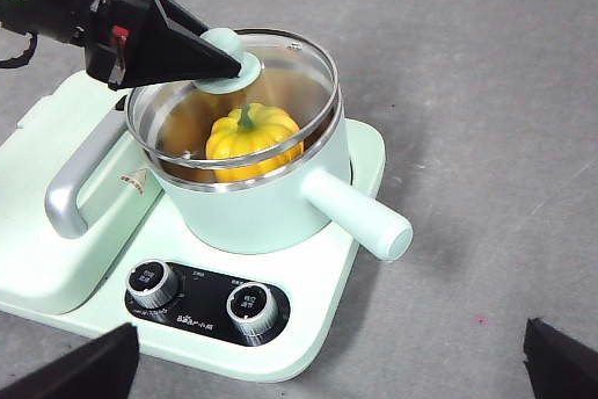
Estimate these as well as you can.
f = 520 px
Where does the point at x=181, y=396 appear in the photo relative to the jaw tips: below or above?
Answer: below
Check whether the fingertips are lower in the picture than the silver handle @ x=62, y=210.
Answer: yes
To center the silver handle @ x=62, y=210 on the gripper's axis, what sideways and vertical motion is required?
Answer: left 201mm, then down 67mm
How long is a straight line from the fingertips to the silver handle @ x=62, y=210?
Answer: 337mm
